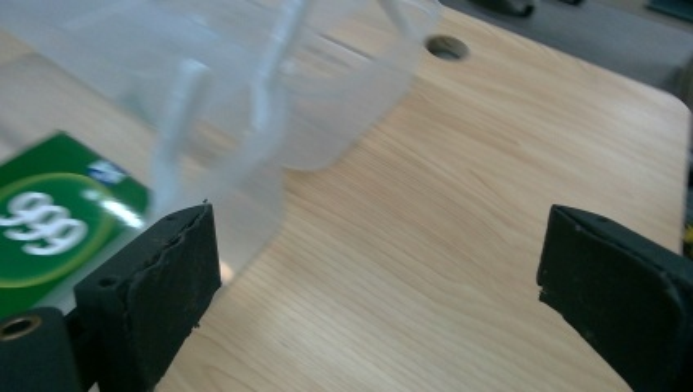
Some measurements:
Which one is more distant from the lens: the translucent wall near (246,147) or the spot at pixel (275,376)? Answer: The spot at pixel (275,376).
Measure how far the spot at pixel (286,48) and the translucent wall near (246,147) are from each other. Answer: Roughly 5 cm.
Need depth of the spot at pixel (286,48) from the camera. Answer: Roughly 17 cm.
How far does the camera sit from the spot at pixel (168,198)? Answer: Roughly 14 cm.
